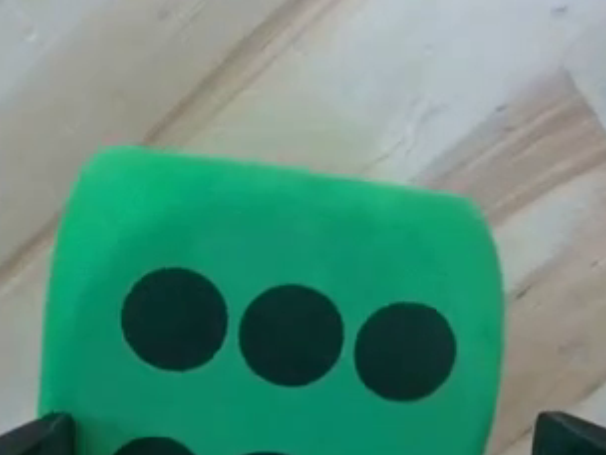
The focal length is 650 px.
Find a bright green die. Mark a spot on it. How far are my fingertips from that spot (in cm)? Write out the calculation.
Where the fingertips would meet: pixel (310, 435), depth ≈ 11.0 cm
Bright green die: pixel (276, 380), depth ≈ 10.3 cm
Ahead = object depth - fingertip depth = 10.3 - 11.0 = -0.7 cm
Right of the fingertips ≈ -0.6 cm
Down from the fingertips ≈ -1.0 cm
Distance = √(ahead² + right² + down²) = √((-0.7)² + (-0.6)² + (-1.0)²) = 1.4 cm
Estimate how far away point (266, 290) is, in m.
0.101
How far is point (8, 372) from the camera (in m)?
0.187
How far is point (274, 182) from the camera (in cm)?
10.1
